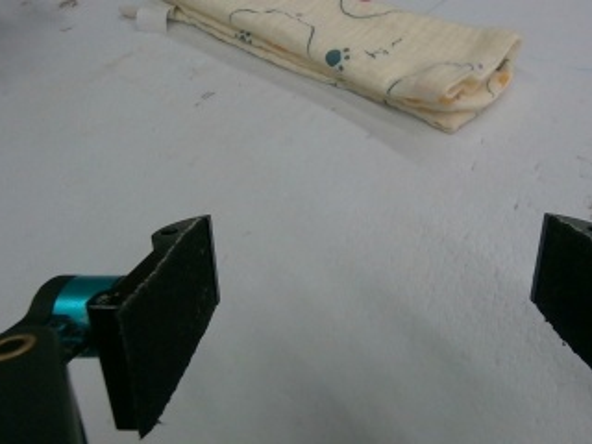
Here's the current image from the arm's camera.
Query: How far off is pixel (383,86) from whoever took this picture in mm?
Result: about 199 millimeters
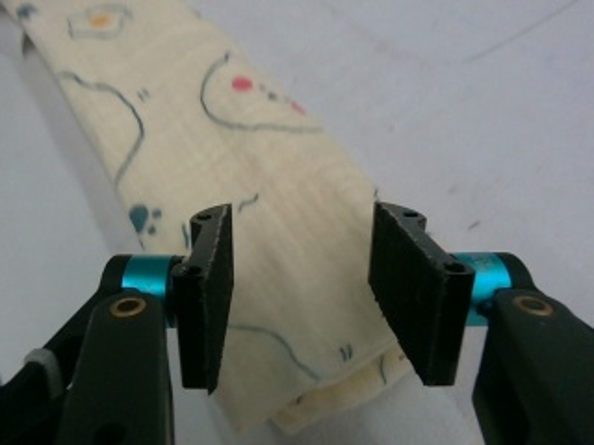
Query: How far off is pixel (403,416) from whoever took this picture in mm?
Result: about 109 millimeters
